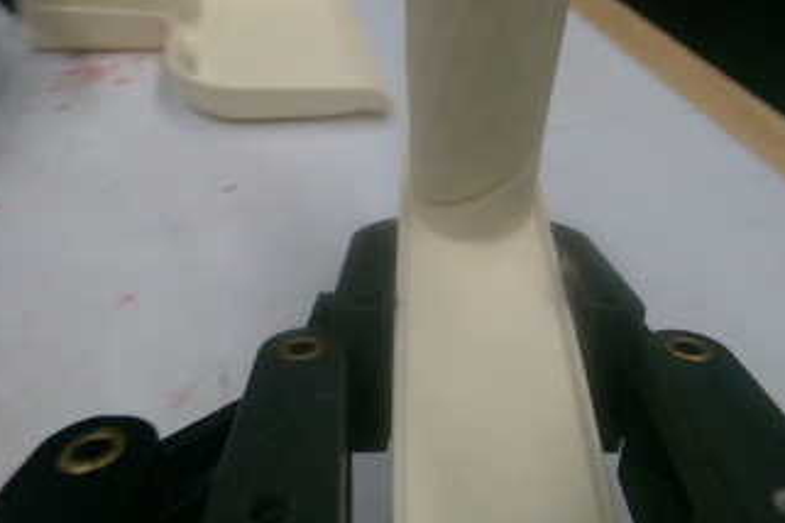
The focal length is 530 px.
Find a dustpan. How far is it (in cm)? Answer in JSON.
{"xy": [255, 35], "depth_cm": 31.0}
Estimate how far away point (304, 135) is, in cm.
25.2
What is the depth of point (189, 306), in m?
0.18
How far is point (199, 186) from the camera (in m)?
0.22
